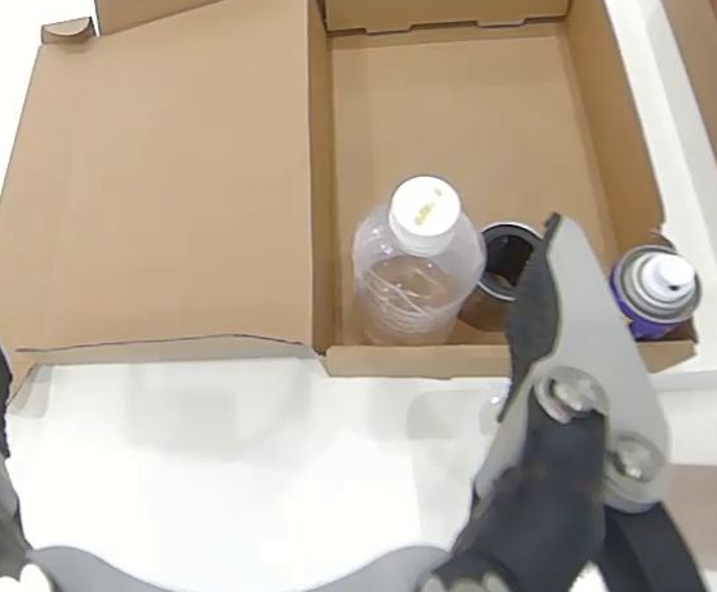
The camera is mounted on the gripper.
Of the spray can at [660, 289] and the spot at [10, 325], which has the smaller depth?
(a) the spray can at [660, 289]
(b) the spot at [10, 325]
Answer: a
what depth is the spot at [94, 84] at
(a) 176 mm
(b) 296 mm
(c) 498 mm
(d) 837 mm
Answer: c
how far away is the spot at [129, 565] from the spray can at [660, 289]
(a) 710 mm
(b) 356 mm
Answer: b
How far off is the spot at [293, 414] from whoever took this picture?
(a) 434 mm
(b) 263 mm
Answer: a
What's the range from the camera to the spot at [129, 565]?
(a) 405 mm
(b) 204 mm
Answer: a
